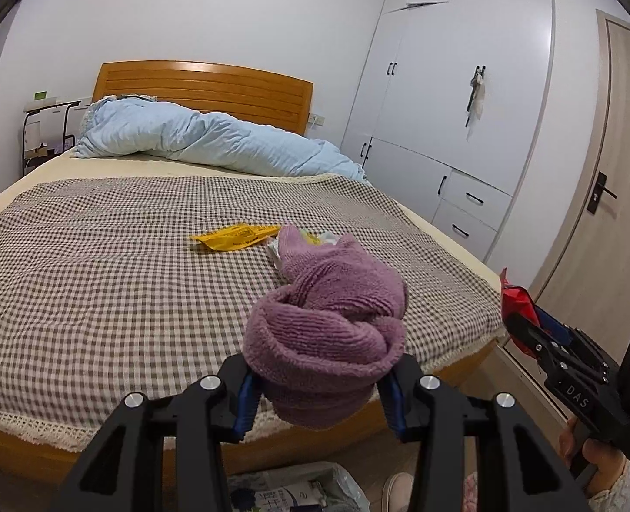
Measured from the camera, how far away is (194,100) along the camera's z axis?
5.314ft

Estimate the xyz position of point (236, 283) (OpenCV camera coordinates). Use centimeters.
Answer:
(-12.2, 4.2, 40.3)

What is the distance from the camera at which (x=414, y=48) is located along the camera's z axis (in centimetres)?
148.0

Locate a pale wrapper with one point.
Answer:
(321, 239)

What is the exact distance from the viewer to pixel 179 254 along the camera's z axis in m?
0.426

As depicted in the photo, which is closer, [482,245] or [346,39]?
[482,245]

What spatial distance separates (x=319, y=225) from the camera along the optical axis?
69.3cm

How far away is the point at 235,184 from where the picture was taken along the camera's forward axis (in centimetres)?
86.6

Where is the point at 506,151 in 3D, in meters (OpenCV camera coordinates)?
(0.982, -0.553, 1.038)

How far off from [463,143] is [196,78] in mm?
1885

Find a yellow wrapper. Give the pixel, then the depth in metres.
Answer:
[235,237], 0.486 metres

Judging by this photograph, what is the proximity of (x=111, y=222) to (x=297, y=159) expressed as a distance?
79.1 cm

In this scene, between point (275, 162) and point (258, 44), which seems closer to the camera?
point (275, 162)

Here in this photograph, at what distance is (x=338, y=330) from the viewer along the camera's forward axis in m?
0.080

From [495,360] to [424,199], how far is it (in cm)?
106.4

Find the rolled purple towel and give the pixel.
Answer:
[326,342]

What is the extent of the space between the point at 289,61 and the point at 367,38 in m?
0.834

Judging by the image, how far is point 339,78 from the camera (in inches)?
80.68

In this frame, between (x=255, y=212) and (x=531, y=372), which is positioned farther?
(x=531, y=372)

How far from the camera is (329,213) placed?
805 mm
